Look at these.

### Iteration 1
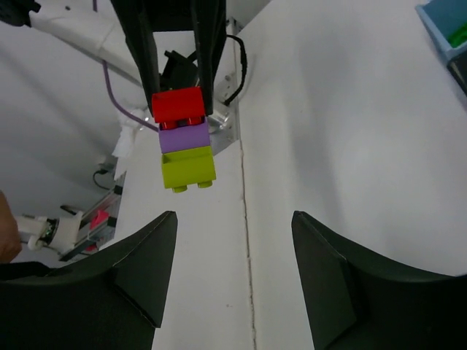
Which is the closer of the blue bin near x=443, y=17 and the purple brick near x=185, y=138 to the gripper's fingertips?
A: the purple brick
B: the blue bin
A: the purple brick
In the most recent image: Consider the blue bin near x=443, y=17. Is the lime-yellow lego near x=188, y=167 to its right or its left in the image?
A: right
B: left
B: left

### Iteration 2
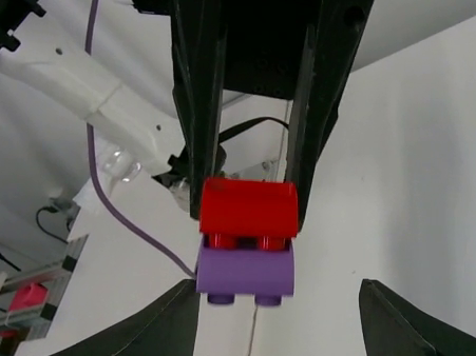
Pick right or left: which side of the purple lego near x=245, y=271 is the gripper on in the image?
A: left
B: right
B: right
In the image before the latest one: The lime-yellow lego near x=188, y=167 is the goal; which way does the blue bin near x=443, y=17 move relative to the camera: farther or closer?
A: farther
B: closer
B: closer
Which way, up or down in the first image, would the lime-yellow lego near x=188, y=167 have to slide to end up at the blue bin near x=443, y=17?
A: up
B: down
A: up
